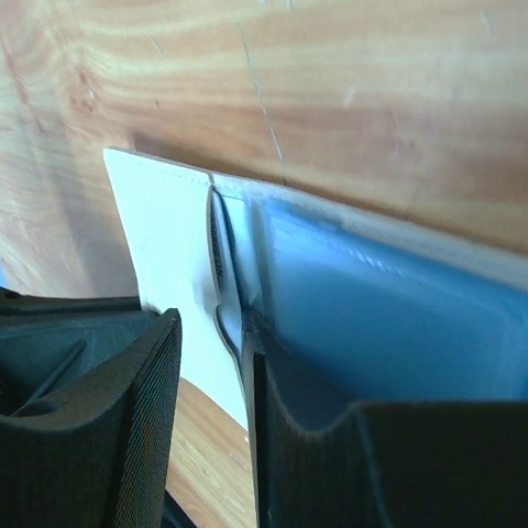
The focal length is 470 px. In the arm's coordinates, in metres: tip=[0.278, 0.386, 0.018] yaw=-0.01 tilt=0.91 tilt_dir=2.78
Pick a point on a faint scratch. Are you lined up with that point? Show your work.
Faint scratch: pixel (239, 24)
Going straight down, the gripper lands at: (226, 316)
Error right in the image ≈ 0.000 m
Error up in the image ≈ 0.084 m
Image right, in the arm's axes = (cos(yaw), sin(yaw)) = (cos(-0.01), sin(-0.01)) = (1.000, -0.010)
Image up, in the arm's axes = (-sin(yaw), cos(yaw)) = (0.010, 1.000)
Move = error right × image right + error up × image up = 0.000 × (1.000, -0.010) + 0.084 × (0.010, 1.000) = (0.001, 0.084) m
Target = tip + move = (0.278, 0.386) + (0.001, 0.084) = (0.279, 0.470) m
Length of the move = √(0.001² + 0.084²) = 0.084 m
Lined up (within 0.02 m)? 0.084 ≥ 0.02, so no
